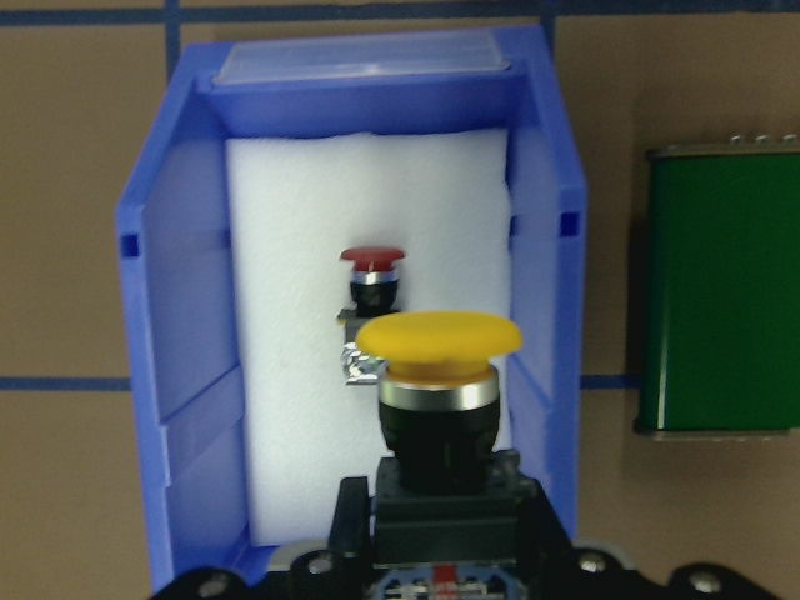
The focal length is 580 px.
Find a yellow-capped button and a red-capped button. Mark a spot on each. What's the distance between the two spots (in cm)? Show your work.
Yellow-capped button: pixel (445, 349), depth ≈ 13.5 cm
Red-capped button: pixel (373, 259), depth ≈ 32.5 cm
Difference in the image plane ≈ 4.4 cm
Depth difference = 32.5 - 13.5 = 19.0 cm
Total distance = √(difference in the image plane² + depth difference²) = √(4.4² + 19.0²) = 19.5 cm
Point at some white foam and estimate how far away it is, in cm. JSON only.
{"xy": [426, 194], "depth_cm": 35.2}
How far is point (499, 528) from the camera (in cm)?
13.0
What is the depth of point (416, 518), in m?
0.130
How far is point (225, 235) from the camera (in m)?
0.351
